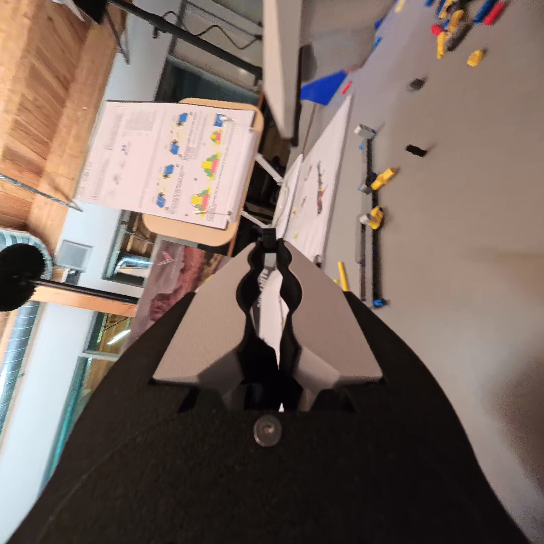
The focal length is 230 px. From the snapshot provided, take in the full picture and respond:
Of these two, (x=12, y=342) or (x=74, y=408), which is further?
(x=74, y=408)

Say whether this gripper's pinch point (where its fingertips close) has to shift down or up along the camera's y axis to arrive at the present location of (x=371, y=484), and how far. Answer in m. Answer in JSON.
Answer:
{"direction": "down", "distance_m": 0.054}

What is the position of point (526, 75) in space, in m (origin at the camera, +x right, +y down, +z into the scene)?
(0.138, -0.106, 0.124)

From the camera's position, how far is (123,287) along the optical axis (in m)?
3.568

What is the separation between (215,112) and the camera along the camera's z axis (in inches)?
21.24

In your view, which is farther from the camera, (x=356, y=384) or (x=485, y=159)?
(x=485, y=159)

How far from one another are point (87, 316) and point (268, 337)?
4110 mm

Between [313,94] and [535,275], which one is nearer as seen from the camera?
[535,275]

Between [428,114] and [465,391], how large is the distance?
204mm

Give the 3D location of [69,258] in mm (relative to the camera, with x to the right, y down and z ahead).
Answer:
(-2959, -192, 3331)

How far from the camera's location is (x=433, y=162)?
16.9 centimetres

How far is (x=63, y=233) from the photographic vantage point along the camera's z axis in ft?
10.934

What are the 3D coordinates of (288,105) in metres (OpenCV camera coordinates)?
(0.008, -0.084, 0.116)

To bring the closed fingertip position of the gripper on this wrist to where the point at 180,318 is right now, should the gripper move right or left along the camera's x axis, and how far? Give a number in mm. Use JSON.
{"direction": "left", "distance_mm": 34}

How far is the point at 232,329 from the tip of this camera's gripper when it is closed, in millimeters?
82

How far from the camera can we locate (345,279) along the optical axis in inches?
9.41

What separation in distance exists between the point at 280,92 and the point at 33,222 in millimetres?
4609

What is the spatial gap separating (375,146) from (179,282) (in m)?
0.417

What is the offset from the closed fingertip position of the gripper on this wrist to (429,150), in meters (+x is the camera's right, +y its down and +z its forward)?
(0.122, -0.080, 0.024)

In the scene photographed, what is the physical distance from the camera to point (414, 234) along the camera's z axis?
17.0 cm

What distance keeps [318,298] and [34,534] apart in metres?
0.088

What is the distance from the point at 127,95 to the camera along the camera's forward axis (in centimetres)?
355.1

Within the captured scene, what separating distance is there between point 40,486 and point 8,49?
534.8 centimetres

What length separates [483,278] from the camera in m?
0.118

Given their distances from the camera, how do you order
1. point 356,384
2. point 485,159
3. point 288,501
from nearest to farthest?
point 288,501 → point 356,384 → point 485,159

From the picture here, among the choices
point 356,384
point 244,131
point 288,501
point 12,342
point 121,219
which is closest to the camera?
point 288,501

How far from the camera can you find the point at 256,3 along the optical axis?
13.017 feet
